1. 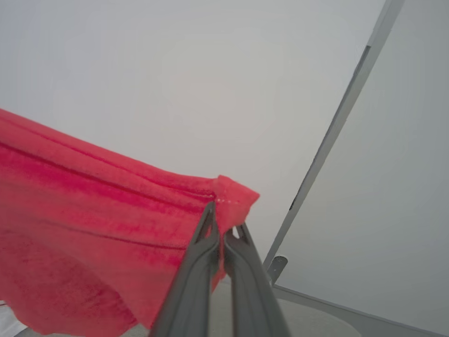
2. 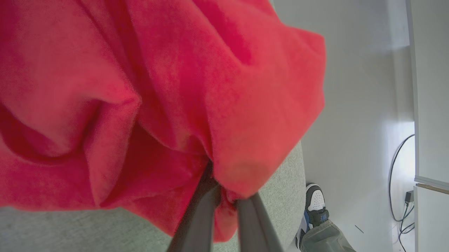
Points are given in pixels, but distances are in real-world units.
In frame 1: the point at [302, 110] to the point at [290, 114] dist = 21 millimetres
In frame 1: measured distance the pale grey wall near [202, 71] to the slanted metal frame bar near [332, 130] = 256 millimetres
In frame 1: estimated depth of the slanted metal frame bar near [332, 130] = 425 millimetres
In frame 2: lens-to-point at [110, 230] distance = 108 millimetres
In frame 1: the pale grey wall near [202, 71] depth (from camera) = 380 millimetres
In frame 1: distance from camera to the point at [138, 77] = 392 millimetres
